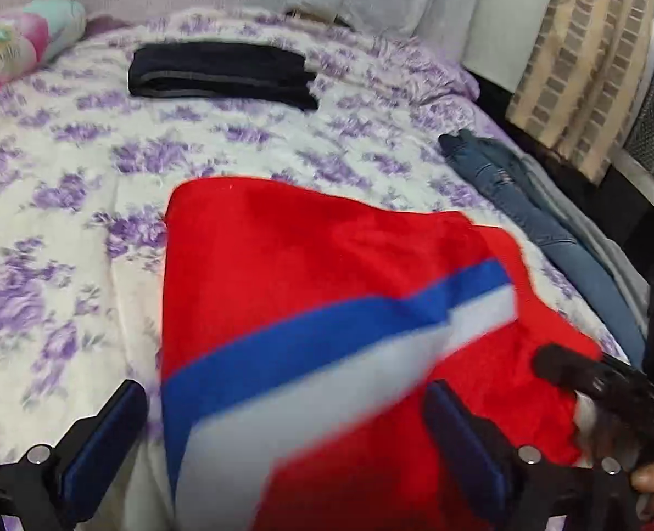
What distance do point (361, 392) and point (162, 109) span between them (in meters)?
0.338

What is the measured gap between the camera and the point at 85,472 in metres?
0.055

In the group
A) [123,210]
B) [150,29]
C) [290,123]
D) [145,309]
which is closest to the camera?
[145,309]

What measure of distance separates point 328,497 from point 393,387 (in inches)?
1.56

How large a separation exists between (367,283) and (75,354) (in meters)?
0.121

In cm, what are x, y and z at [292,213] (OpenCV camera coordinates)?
(-1.4, -2.2, 14.1)

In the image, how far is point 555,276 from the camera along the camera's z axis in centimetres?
30.3

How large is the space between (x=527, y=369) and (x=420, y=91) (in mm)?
725

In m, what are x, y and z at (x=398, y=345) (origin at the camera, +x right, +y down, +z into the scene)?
(0.024, 0.026, 0.107)

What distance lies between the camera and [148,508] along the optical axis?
0.077 metres

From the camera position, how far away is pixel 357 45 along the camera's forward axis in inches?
26.77

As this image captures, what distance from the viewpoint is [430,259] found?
146 mm

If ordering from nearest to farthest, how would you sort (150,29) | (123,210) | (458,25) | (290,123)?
(123,210)
(290,123)
(150,29)
(458,25)

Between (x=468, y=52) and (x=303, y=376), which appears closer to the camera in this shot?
(x=303, y=376)

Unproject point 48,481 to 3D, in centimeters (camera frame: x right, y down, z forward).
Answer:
(-6.3, 5.0, 4.6)

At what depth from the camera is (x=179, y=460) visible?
7.7cm

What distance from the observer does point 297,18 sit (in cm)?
63.4

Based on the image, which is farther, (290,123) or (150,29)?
(150,29)

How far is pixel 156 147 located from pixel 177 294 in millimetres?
185

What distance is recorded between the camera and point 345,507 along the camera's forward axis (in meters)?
0.075

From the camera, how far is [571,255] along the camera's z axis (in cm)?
30.7

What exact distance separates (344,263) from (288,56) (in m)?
0.461

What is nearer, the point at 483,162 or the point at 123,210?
the point at 123,210
